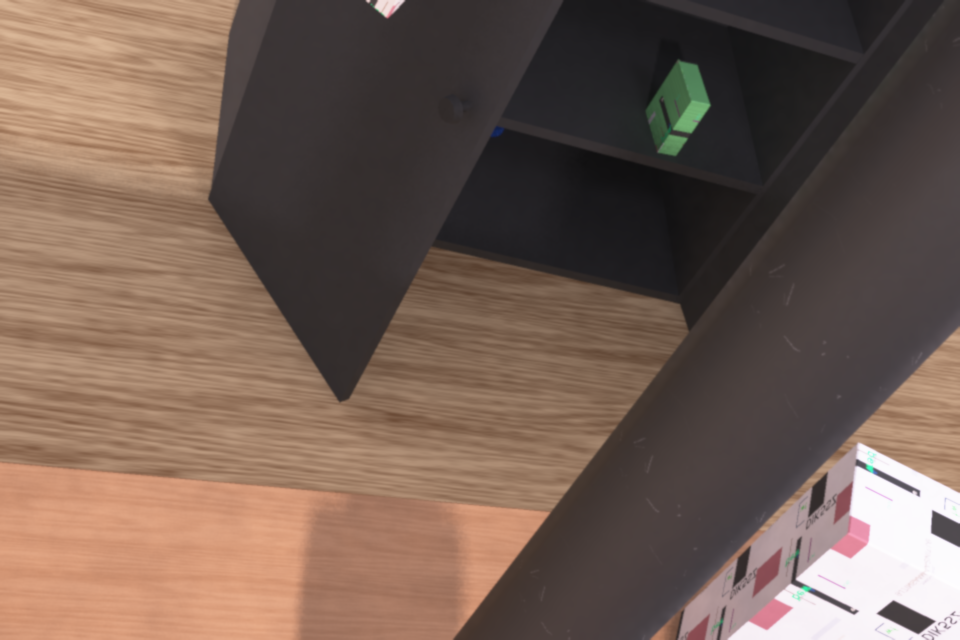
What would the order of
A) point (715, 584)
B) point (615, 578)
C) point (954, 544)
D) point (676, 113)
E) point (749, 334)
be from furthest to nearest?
point (676, 113), point (715, 584), point (954, 544), point (615, 578), point (749, 334)

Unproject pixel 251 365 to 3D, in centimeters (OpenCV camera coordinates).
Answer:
(-26.8, 5.3, 166.5)

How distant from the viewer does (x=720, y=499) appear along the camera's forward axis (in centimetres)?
42.7

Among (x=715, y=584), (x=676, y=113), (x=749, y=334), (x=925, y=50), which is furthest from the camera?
(x=676, y=113)

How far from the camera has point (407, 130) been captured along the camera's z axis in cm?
143.2

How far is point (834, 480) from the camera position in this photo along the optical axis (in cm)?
77.6

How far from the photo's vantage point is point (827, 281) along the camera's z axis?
1.206ft

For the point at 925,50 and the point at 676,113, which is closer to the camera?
the point at 925,50

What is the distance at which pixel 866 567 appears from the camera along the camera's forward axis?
739 millimetres

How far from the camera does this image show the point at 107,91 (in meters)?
1.845

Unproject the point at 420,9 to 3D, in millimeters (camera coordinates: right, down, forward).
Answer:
(-57, -299, 1365)

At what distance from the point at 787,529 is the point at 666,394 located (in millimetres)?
408

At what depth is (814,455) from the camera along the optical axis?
412mm

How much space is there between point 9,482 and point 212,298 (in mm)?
914

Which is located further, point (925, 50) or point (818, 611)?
point (818, 611)

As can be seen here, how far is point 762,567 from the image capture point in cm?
81.7

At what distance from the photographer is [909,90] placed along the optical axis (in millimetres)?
339

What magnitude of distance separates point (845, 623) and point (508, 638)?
0.322 meters

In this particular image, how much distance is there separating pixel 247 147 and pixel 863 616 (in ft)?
3.605

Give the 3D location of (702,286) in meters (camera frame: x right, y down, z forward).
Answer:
(0.306, -0.046, 1.952)

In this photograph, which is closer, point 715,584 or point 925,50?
point 925,50

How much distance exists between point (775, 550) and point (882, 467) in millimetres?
85

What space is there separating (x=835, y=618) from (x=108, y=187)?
3.991 feet
